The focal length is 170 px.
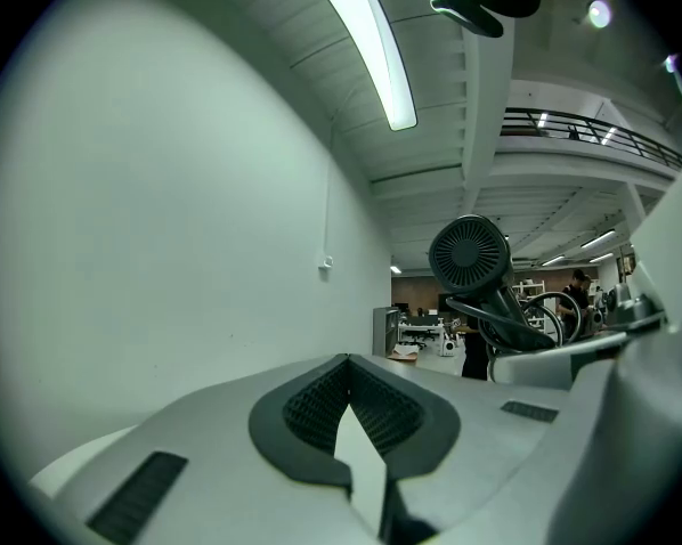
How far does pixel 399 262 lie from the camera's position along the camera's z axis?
5199 millimetres

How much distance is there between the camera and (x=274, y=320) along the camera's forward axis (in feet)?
2.265

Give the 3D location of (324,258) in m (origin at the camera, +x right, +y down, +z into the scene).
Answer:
(-0.097, -0.083, 1.000)

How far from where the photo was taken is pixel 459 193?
2.068m

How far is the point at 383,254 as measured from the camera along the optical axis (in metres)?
2.402

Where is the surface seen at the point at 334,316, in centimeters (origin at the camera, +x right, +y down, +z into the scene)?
(-4.3, 29.2, 112.6)

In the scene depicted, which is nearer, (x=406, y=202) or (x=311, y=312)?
(x=311, y=312)

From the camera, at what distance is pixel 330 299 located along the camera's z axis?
42.89 inches

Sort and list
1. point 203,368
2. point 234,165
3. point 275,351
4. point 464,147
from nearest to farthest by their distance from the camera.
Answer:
1. point 203,368
2. point 234,165
3. point 275,351
4. point 464,147

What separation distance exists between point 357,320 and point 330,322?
45.1 cm

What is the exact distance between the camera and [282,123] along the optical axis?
2.358 ft

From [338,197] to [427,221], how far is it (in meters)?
2.470

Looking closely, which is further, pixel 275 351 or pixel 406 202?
pixel 406 202

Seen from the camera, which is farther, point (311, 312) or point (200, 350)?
point (311, 312)

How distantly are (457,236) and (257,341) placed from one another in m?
0.703

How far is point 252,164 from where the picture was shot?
0.600 m

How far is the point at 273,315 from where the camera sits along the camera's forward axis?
2.260 feet

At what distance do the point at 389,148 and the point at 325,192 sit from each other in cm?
103.4

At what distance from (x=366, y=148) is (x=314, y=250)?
52.59 inches

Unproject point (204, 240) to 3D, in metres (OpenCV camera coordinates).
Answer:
(-0.423, -0.099, 0.456)

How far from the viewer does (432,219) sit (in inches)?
114.90

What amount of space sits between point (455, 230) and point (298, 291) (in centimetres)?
78.1

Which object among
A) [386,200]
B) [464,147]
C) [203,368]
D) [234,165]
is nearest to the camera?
[203,368]
